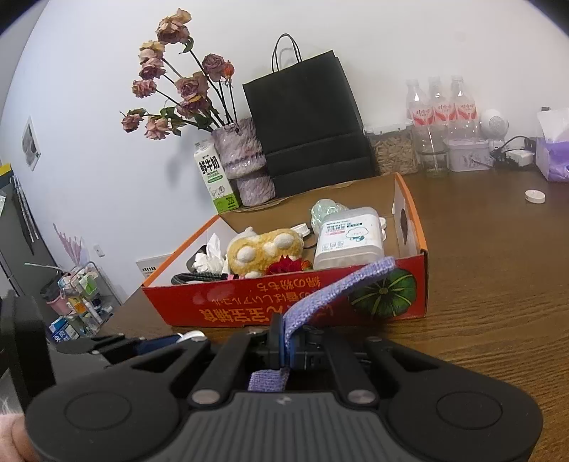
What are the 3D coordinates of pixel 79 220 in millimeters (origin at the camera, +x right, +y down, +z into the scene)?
(-1337, -235, 1329)

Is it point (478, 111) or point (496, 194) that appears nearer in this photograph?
point (496, 194)

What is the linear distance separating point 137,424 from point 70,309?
2264mm

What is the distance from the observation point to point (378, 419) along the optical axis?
1.82 inches

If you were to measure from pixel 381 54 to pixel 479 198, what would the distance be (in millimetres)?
444

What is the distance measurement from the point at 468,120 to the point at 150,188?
1141 millimetres

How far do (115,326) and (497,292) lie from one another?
1.849 feet

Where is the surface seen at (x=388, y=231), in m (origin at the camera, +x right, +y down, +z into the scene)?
(0.150, -0.036, 0.365)

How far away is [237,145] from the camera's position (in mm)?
640

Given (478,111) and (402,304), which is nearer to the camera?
(402,304)

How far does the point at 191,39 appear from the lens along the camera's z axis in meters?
0.39

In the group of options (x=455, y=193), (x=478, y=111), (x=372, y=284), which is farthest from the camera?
(x=478, y=111)

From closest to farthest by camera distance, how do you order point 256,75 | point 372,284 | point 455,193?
point 372,284 → point 455,193 → point 256,75

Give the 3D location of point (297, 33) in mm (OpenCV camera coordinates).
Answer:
(32, -595, 519)

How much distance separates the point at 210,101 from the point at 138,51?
53.3 cm

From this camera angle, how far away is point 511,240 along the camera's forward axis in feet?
0.79

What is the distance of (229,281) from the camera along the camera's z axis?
0.799 ft

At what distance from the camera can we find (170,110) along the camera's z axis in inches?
24.23

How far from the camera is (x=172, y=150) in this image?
0.85 m

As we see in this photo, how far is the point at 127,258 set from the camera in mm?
1324

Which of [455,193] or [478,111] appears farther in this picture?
[478,111]

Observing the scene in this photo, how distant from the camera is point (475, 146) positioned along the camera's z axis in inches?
16.92

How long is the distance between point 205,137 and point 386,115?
0.56m
